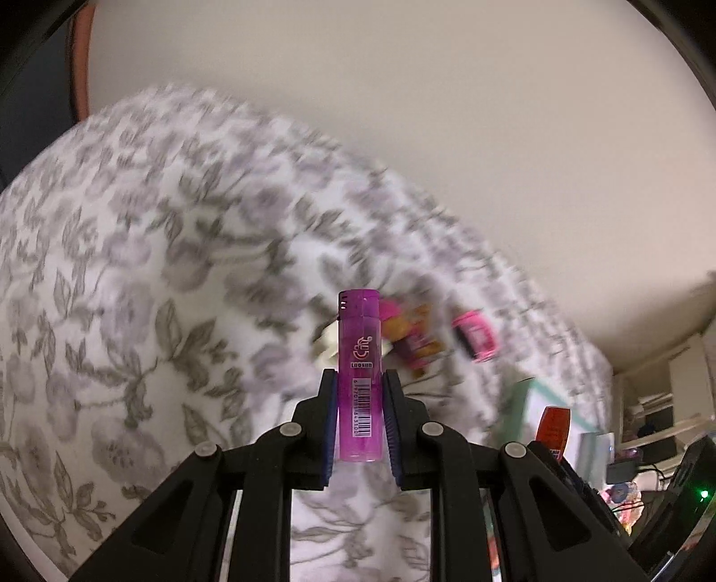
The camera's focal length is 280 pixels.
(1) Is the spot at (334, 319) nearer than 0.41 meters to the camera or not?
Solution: Yes.
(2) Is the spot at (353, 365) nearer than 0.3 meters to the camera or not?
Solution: Yes.
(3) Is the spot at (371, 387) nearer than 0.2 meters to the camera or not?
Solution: Yes.
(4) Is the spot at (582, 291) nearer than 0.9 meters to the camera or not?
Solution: Yes.
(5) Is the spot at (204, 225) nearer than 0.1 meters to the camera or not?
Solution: No.
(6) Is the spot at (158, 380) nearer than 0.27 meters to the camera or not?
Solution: Yes.
